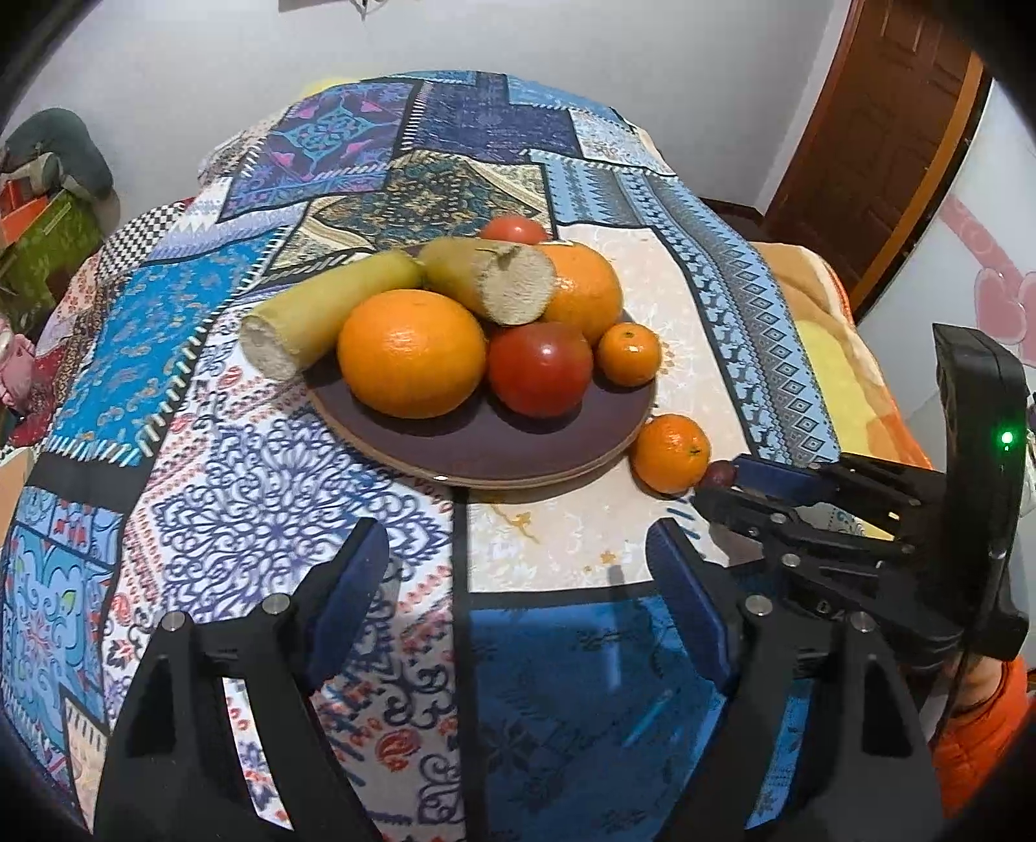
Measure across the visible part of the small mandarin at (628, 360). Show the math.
Real size: about 3.4 cm
Endpoints: (628, 322), (628, 387)
Size in the image = 387 - 322 = 65 px
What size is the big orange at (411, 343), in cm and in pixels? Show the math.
Real size: about 5.5 cm
Endpoints: (411, 289), (411, 419)
Size in the image = 419 - 289 = 130 px
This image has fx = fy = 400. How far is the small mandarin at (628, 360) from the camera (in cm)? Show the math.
Depth = focal length * real size / size in the image = 400 * 3.4 / 65 = 20.9 cm
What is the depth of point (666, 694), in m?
0.12
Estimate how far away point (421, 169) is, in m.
0.32
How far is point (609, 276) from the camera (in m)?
0.20
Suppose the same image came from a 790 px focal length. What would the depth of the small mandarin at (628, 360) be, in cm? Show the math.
Depth = focal length * real size / size in the image = 790 * 3.4 / 65 = 41.3 cm
